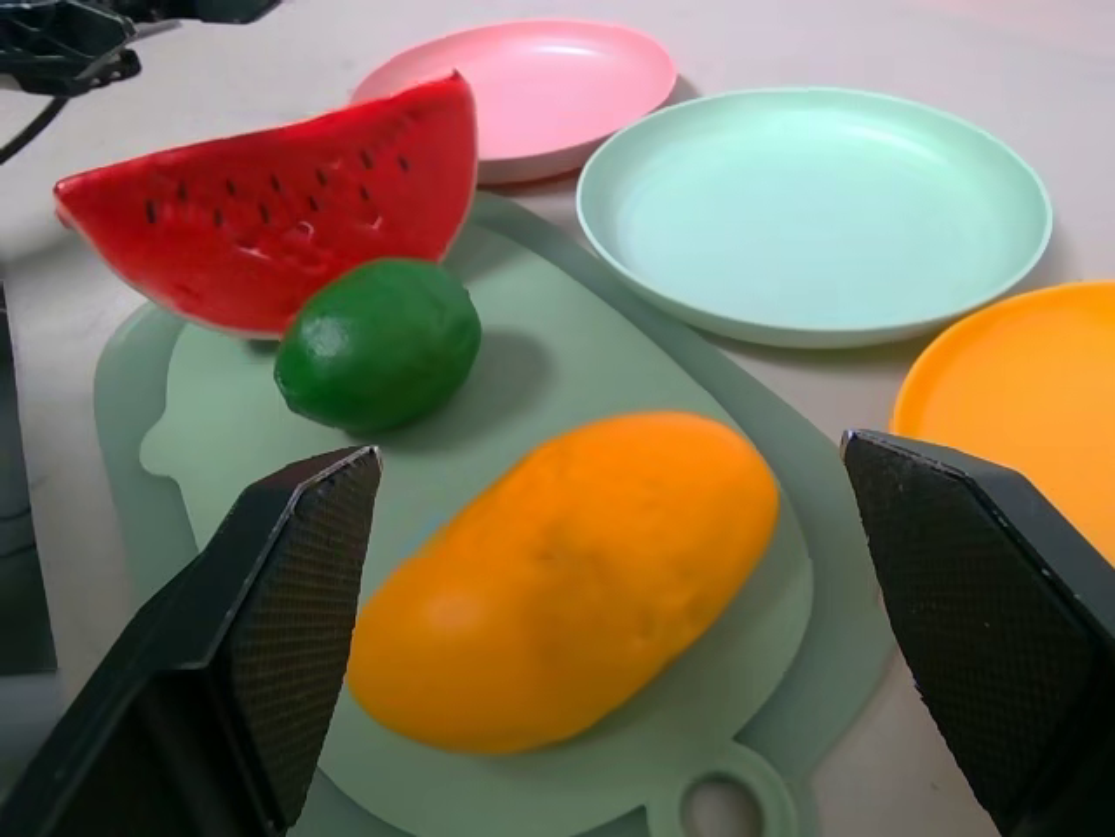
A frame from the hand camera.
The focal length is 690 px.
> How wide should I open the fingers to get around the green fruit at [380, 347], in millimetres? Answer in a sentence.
To fit around the green fruit at [380, 347], the fingers should spread 67 mm.
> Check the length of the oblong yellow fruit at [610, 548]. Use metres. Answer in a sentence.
Measured end to end, the oblong yellow fruit at [610, 548] is approximately 0.107 m.
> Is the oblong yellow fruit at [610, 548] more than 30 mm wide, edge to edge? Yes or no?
Yes
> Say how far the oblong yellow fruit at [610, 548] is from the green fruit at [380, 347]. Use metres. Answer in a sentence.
The estimated distance from the green fruit at [380, 347] to the oblong yellow fruit at [610, 548] is 0.105 m.
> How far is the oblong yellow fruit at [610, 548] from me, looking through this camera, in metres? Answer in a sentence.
From the viewpoint of this photo, the oblong yellow fruit at [610, 548] is 0.150 m away.
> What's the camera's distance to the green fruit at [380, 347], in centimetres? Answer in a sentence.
The green fruit at [380, 347] sits 21.5 cm from the camera.
